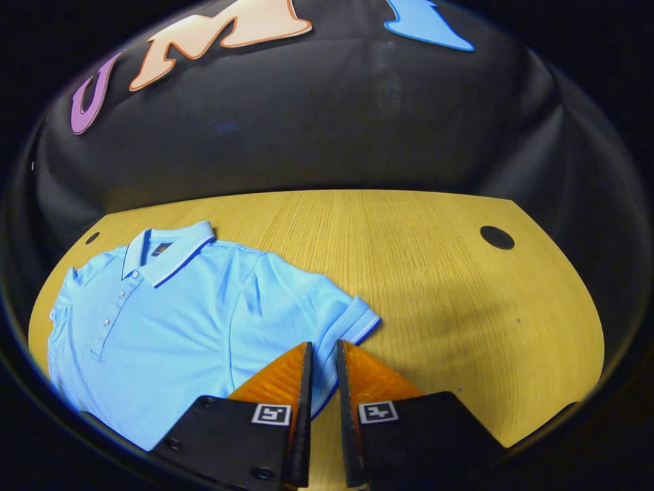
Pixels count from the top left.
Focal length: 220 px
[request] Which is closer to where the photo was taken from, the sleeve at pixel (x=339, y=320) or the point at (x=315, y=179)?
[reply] sleeve at pixel (x=339, y=320)
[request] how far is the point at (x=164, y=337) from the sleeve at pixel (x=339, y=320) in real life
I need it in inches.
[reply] 6.4
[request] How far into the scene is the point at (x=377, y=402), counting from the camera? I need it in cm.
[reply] 6.9
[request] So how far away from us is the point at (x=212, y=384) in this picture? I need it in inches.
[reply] 4.5
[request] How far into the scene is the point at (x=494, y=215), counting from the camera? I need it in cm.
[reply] 28.4
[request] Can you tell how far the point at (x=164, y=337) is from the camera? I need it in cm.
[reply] 14.2
